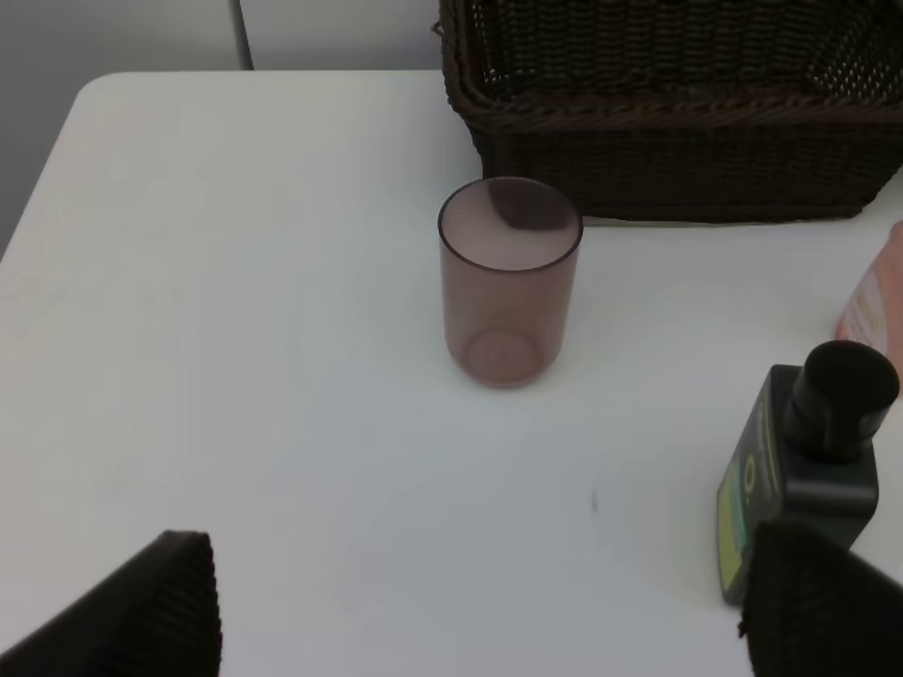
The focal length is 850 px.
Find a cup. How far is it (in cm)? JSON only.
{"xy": [508, 279], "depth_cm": 39.3}
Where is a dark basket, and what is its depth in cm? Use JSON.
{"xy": [677, 114], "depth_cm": 45.8}
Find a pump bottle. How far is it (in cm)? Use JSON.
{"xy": [811, 467], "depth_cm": 31.0}
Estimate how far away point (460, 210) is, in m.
0.423
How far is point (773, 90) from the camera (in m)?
0.620
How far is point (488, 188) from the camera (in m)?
0.425
